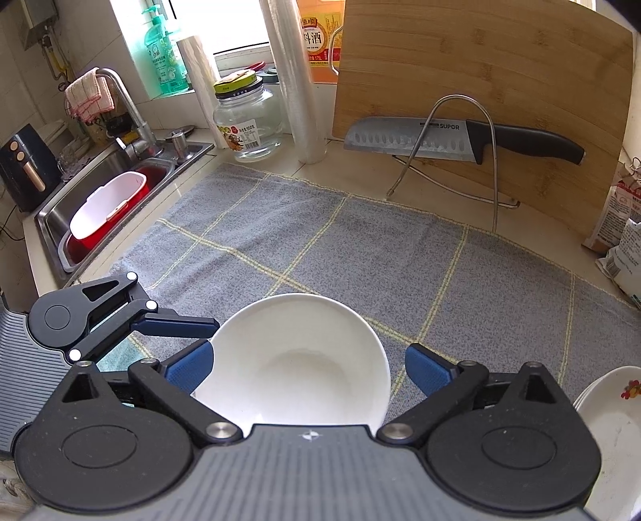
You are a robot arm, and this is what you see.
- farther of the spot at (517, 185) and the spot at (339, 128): the spot at (339, 128)
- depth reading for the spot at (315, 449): 50 millimetres
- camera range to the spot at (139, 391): 75 millimetres
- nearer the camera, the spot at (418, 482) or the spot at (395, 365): the spot at (418, 482)
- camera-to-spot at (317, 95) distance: 426 millimetres
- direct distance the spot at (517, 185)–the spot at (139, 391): 349 millimetres
